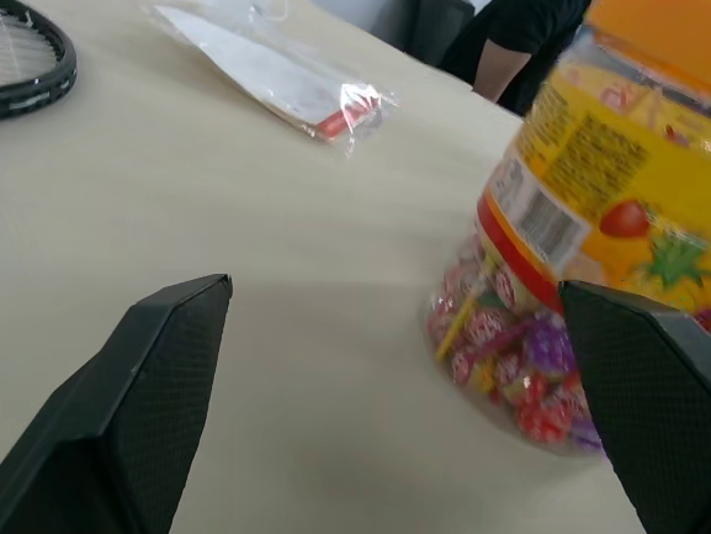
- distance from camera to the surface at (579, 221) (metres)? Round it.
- 0.17 metres.
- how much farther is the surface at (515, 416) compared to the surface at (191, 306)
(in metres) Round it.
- 0.14 metres.
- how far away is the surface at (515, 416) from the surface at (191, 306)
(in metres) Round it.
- 0.18 metres.
